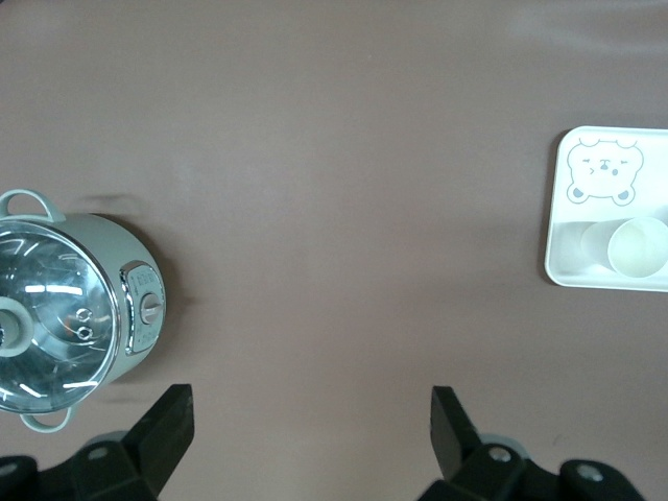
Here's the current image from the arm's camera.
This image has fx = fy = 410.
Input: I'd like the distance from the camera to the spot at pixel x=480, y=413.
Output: 610 millimeters
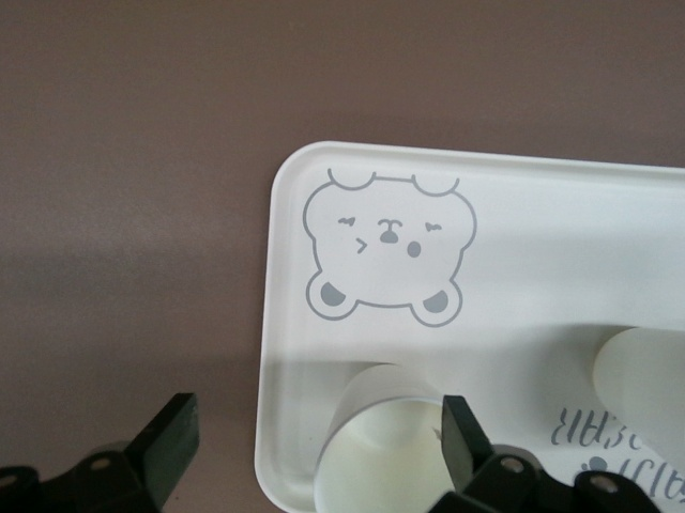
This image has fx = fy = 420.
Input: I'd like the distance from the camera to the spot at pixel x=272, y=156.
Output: 249 millimeters
